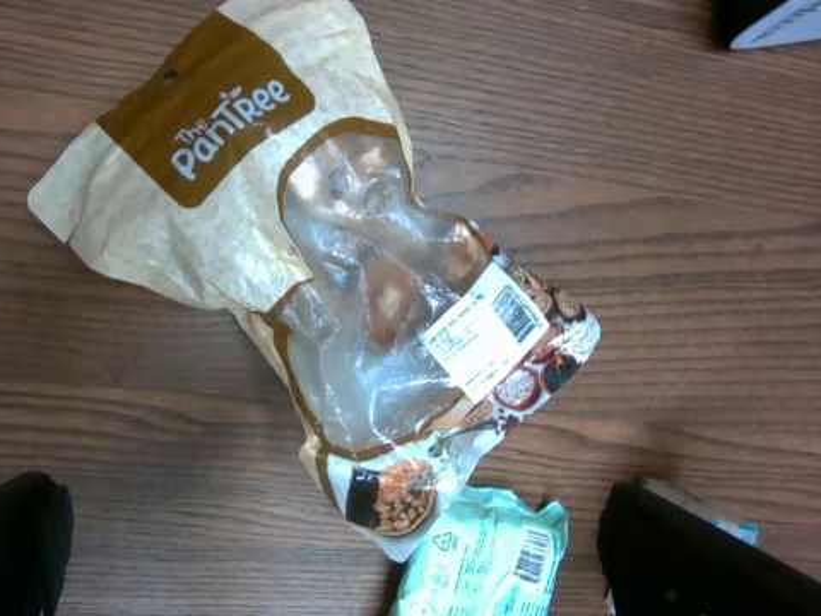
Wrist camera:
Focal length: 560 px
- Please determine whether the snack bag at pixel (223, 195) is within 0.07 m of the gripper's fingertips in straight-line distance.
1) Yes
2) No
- 2
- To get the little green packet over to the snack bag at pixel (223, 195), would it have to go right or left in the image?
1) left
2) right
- 1
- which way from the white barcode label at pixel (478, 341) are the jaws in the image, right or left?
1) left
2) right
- 1
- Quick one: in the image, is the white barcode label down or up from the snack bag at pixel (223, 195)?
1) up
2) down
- 2
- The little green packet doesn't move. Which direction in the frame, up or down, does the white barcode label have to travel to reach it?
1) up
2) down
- 2
